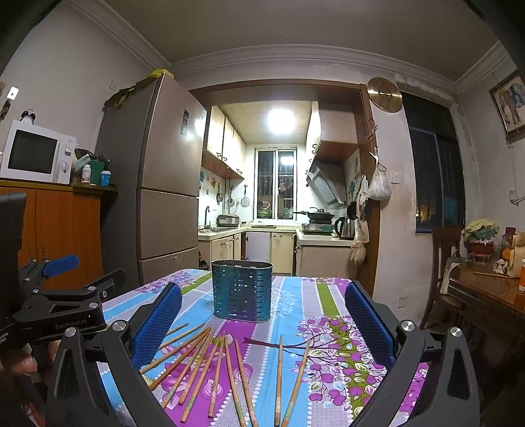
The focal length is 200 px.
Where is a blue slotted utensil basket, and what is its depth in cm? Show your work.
Pixel: (241, 283)
Edges: (213, 289), (271, 292)
Size in the image = √((271 − 213)² + (292 − 289)²) = 58 px
Physical size ≈ 14.0 cm
Distance = focal length × physical size / size in the image = 200 × 14.0 / 58 = 48.3 cm
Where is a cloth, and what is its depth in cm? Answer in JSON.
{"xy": [341, 377], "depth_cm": 23.5}
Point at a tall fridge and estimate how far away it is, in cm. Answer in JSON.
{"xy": [150, 138], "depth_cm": 84.9}
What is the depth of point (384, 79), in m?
1.189
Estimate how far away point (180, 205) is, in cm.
116.4
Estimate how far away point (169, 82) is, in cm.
88.3
